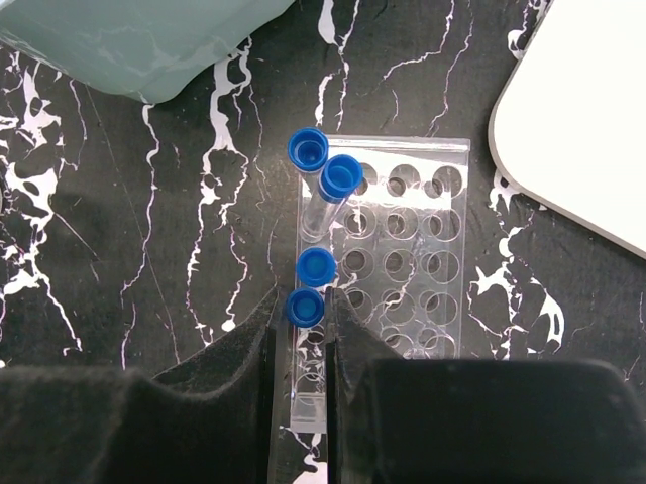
If every pixel's x were replaced by width minus x, which side would the teal bin @ x=132, y=45 land on, left or right? Return JSON.
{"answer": "right"}
In photo terms, if a rope tied to the teal bin @ x=132, y=45 is pulled rightwards, does the teal bin @ x=132, y=45 move away from the centre or toward the centre? Return JSON.
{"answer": "toward the centre"}
